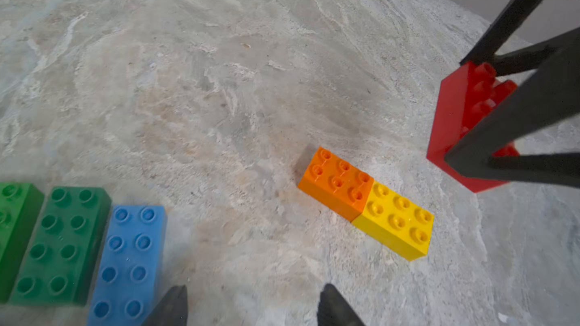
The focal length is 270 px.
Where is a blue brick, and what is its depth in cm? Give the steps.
Pixel: (129, 264)
Edge pixels: (100, 263), (157, 272)
Span in pixels = √((157 - 100)² + (272 - 263)²) = 58 px
Physical span ≈ 3.2 cm
Distance = focal length · physical span / span in pixels = 270 · 3.2 / 58 = 14.9 cm
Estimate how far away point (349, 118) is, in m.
0.256
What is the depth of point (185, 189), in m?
0.198
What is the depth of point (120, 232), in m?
0.161
